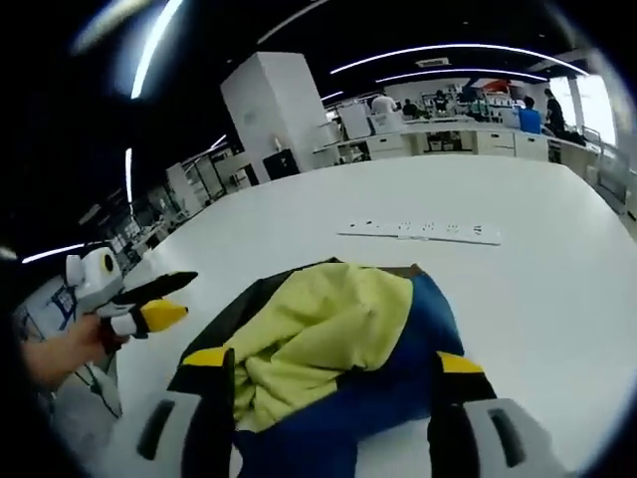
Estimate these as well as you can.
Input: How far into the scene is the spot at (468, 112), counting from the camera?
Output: approx. 331.2 cm
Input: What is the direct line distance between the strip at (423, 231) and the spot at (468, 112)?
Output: approx. 555.4 cm
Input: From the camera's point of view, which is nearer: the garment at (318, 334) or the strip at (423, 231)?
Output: the garment
